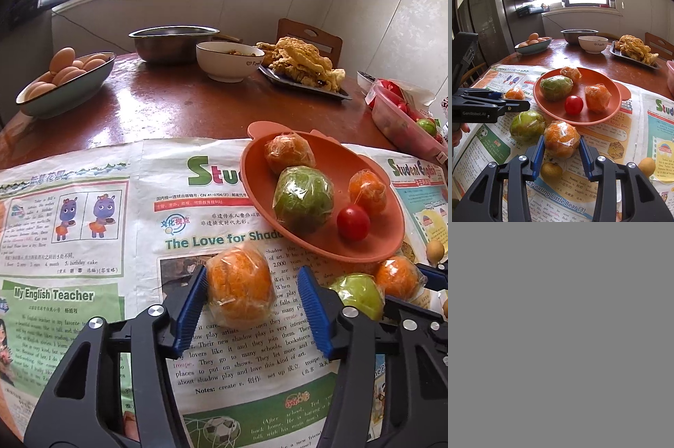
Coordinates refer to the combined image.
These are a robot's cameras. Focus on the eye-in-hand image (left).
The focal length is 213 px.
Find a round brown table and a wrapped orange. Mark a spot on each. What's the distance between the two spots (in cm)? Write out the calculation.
Round brown table: at (169, 103), depth ≈ 22.6 cm
Wrapped orange: at (241, 286), depth ≈ 9.2 cm
Difference in the image plane ≈ 20.5 cm
Depth difference = 22.6 - 9.2 = 13.4 cm
Distance = √(difference in the image plane² + depth difference²) = √(20.5² + 13.4²) = 24.5 cm
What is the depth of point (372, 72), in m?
0.76
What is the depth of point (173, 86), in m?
0.26
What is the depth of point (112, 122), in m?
0.19
